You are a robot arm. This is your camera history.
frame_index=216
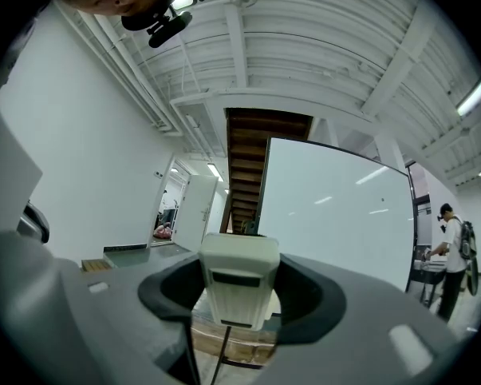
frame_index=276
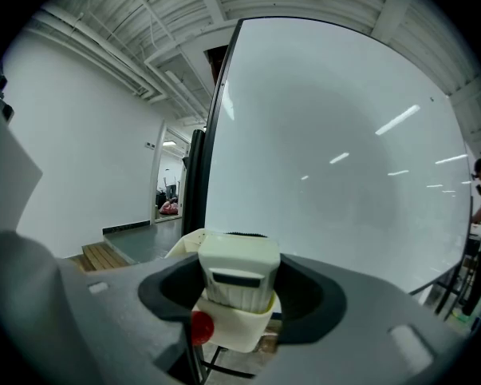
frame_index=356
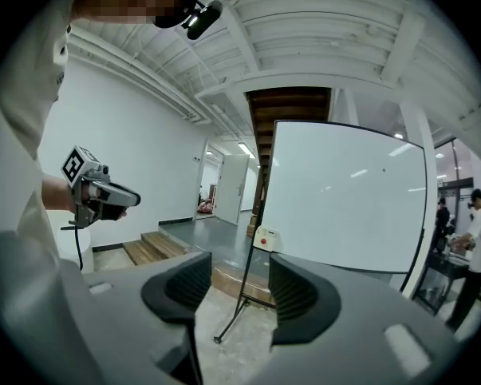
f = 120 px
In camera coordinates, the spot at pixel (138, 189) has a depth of 1.621 m.
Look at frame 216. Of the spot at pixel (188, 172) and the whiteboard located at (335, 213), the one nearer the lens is the whiteboard located at (335, 213).
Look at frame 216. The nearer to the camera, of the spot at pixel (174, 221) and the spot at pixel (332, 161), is the spot at pixel (332, 161).
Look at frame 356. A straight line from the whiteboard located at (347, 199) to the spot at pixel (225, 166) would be 3.443 m long.
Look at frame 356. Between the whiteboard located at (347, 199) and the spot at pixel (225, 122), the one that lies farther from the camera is the spot at pixel (225, 122).
